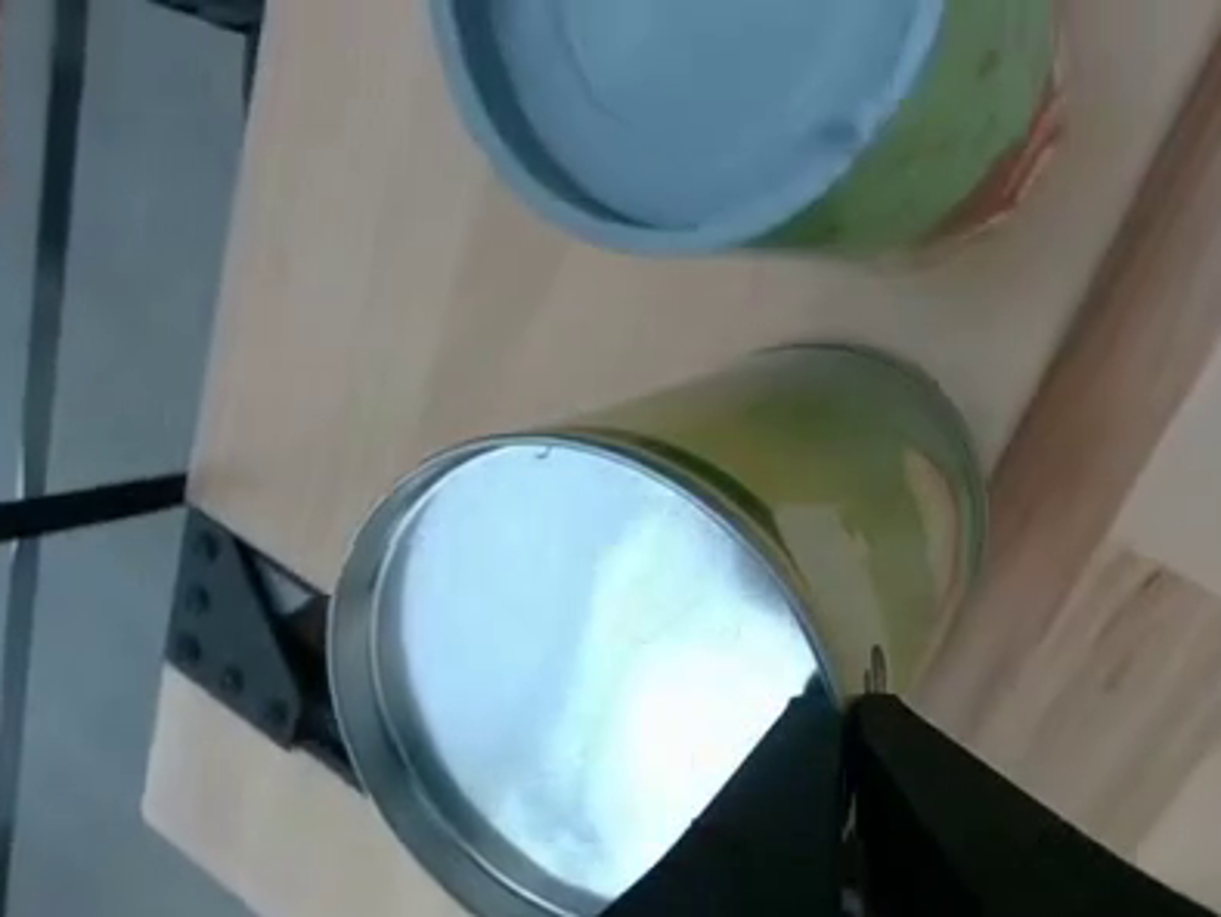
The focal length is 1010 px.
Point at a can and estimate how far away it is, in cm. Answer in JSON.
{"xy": [655, 559], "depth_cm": 11.7}
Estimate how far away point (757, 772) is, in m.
0.09
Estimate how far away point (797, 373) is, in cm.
16.5
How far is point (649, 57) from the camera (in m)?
0.11
